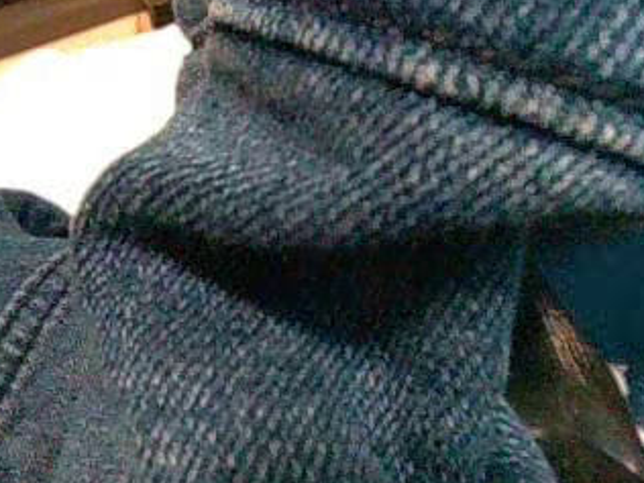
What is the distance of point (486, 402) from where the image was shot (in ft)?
0.202

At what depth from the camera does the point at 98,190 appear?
0.063 m

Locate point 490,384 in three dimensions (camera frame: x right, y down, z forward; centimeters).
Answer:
(1.2, 1.0, 6.2)

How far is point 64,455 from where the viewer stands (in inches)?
4.17

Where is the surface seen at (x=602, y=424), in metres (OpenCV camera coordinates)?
(0.022, 0.014, 0.066)

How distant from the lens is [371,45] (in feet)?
0.187

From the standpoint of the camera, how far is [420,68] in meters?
0.056

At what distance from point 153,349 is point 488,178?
0.027 meters

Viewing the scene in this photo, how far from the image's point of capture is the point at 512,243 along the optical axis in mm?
62

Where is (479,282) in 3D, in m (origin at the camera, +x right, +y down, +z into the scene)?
(0.012, 0.003, 0.061)

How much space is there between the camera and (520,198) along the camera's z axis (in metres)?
0.057

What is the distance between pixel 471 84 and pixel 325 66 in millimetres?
11

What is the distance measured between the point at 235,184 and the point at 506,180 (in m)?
0.019

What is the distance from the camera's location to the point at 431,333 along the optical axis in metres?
0.061

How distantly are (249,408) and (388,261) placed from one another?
0.014 metres

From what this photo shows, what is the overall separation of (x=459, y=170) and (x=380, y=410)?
0.060ft

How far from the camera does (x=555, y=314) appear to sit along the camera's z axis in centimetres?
7.4

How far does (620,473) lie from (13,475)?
75 mm
